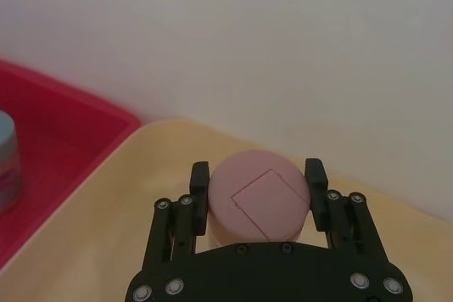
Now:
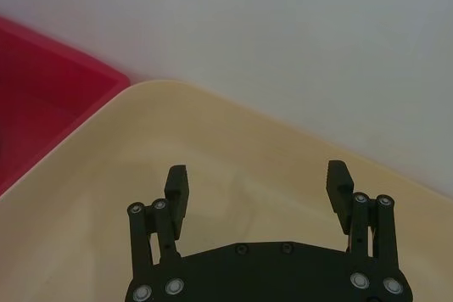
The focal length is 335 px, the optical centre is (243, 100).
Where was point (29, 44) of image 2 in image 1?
[49, 92]
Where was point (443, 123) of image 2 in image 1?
[429, 149]
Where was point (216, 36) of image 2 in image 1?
[218, 78]
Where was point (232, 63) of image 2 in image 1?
[234, 101]
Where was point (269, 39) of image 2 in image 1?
[266, 79]
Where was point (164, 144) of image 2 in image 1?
[174, 178]
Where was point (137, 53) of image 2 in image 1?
[147, 94]
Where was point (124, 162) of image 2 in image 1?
[137, 196]
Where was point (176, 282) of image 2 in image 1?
on the gripper
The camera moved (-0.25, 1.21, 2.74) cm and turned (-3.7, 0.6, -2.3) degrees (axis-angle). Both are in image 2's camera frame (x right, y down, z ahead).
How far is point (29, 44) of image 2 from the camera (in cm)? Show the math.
In image 1: (49, 92)
Lens distortion: small
With the camera's turn undone = (49, 92) rotated by (3.7, -0.6, 2.3) degrees = (44, 62)
Shift in y = 62 - 44 = 18 px
Pixels from centre = 62 - 100 = -38 px
Depth = (focal length × move down - pixels from centre × move ahead) / shift = (335 × 1.21 - (-38) × 2.74) / 18 = (405.35 - (-104.12)) / 18 = 509.47 / 18 = 28.3 cm
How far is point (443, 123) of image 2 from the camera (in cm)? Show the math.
In image 1: (429, 149)
Lens distortion: small
With the camera's turn undone = (429, 149) rotated by (3.7, -0.6, 2.3) degrees = (421, 134)
Shift in x = 421 - 443 = -22 px
Pixels from centre = 421 - 243 = 178 px
Depth = (focal length × move right - pixels from centre × move ahead) / shift = (335 × (-0.25) - 178 × 2.74) / (-22) = (-83.75 - 487.72) / (-22) = -571.47 / (-22) = 26.0 cm
